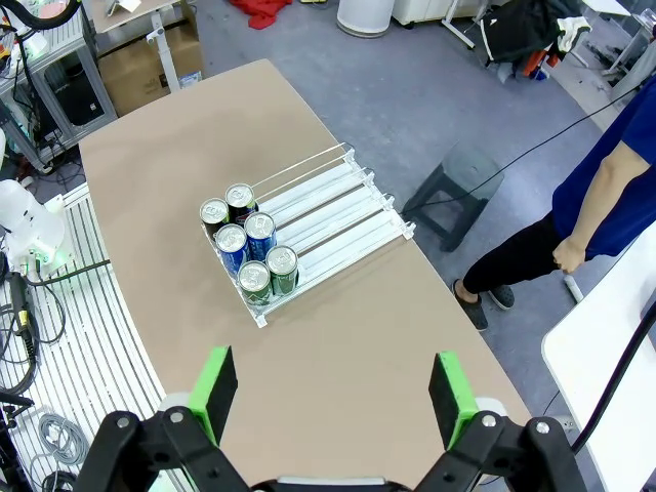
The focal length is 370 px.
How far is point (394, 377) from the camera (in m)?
0.67
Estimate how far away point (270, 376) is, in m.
0.65
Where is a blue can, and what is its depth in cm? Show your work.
Position in the image: (258, 226)
Edge pixels: (249, 239), (274, 233)
Size in pixels = √((274 - 249)² + (239 - 233)²) = 26 px
Physical size ≈ 4.4 cm
Depth = focal length · physical size / size in pixels = 370 · 4.4 / 26 = 62.6 cm
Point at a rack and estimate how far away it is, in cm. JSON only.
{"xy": [333, 217], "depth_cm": 78.3}
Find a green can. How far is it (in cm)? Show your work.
Position in the image: (281, 256)
Edge pixels: (270, 273), (296, 266)
Size in pixels = √((296 - 270)² + (273 - 266)²) = 27 px
Physical size ≈ 4.3 cm
Depth = focal length · physical size / size in pixels = 370 · 4.3 / 27 = 58.9 cm
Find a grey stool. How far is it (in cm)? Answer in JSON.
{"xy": [465, 166], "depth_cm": 147.9}
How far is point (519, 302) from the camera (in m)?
1.76
